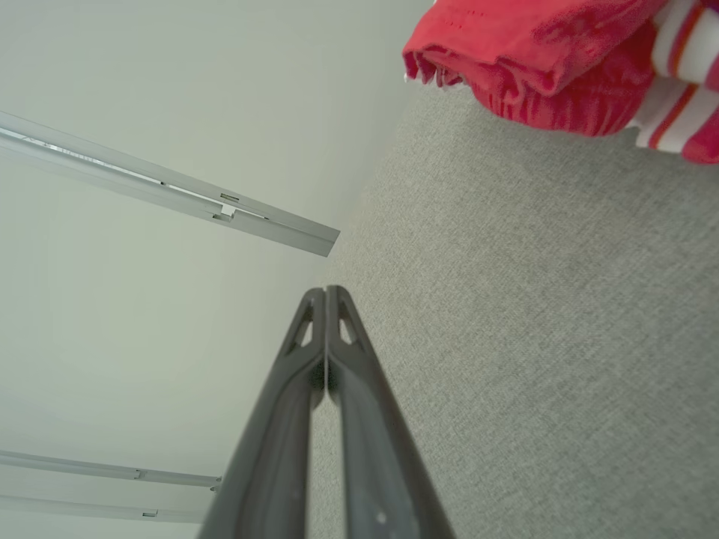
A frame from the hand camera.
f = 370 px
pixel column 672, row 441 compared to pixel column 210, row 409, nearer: pixel column 672, row 441
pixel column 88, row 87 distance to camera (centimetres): 54.9
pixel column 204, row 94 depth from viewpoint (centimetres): 59.2
